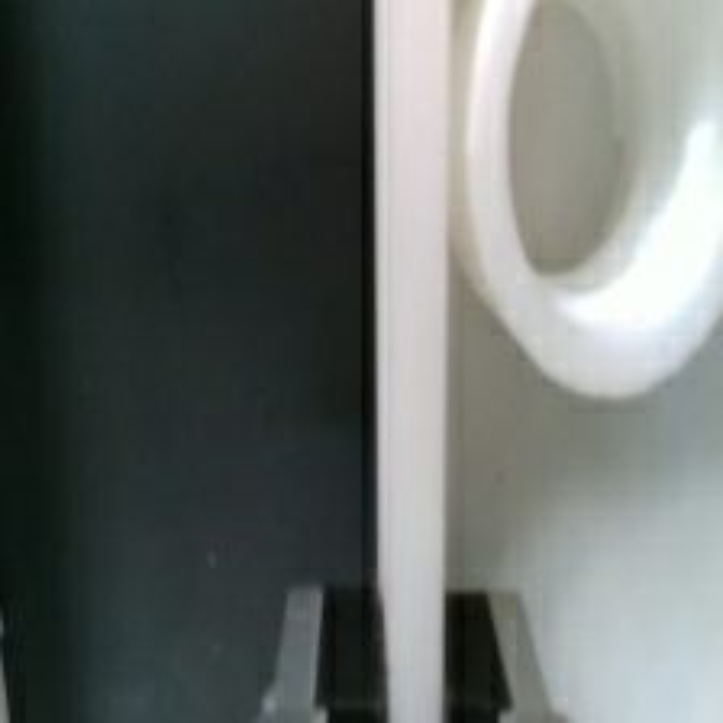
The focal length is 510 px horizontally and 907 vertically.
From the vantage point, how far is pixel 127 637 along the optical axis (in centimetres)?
11.8

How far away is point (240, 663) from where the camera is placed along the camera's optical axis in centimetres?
11.7

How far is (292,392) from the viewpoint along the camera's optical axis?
0.360 feet

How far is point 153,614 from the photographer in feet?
0.383

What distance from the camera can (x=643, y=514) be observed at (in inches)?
3.41

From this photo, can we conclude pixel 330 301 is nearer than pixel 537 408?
No

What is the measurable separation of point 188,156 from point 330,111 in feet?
0.098

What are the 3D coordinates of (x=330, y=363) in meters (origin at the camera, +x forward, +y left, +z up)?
(0.108, 0.008, -0.001)

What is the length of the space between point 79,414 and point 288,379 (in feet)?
0.154

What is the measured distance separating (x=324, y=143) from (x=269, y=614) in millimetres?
60

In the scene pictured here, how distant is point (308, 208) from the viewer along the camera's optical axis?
4.16 inches

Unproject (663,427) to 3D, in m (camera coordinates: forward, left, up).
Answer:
(0.085, -0.049, -0.007)

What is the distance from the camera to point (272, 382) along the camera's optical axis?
110 millimetres

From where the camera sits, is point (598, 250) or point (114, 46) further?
point (114, 46)

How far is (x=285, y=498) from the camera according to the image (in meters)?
0.112

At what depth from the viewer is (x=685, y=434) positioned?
8.5cm

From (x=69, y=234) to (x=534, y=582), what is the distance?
0.101 meters

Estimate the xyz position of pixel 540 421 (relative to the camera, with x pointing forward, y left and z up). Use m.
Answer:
(0.085, -0.029, -0.006)

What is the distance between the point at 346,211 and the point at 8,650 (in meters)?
0.099

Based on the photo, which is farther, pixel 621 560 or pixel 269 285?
pixel 269 285
